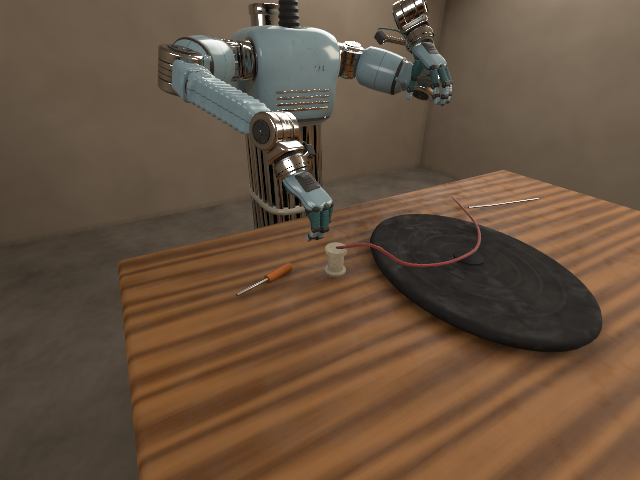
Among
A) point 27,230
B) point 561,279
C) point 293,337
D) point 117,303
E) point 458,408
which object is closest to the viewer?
point 458,408

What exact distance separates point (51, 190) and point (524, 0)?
353.1 cm

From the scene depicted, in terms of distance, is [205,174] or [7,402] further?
[205,174]

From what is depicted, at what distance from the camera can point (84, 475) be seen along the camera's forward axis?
1.003 m

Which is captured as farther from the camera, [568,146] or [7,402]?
[568,146]

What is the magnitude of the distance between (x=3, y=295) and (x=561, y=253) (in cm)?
239.2

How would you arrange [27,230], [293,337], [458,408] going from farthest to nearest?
1. [27,230]
2. [293,337]
3. [458,408]

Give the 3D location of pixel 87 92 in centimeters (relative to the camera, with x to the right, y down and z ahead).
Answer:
(-139.8, -88.7, 201.1)

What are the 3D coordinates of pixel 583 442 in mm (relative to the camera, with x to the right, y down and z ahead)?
(310, 239, 394)

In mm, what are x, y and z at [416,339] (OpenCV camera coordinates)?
(153, 158, 531)

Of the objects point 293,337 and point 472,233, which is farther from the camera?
point 472,233

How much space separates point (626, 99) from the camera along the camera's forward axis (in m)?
2.096

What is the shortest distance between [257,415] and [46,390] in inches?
51.27

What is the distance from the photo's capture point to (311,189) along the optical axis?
58.3cm

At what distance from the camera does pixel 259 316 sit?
0.573 m

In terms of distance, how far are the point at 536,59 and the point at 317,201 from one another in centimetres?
279.2

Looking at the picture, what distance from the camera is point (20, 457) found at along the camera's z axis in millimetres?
1045

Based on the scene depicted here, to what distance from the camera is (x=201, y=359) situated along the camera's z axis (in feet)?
1.615

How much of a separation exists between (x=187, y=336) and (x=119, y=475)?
82.7 centimetres

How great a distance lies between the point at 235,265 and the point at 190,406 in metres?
0.321

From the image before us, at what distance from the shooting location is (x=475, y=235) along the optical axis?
77.6 centimetres

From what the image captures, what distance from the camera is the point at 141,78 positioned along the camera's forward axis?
2.114 m

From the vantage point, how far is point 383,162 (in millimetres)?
3440
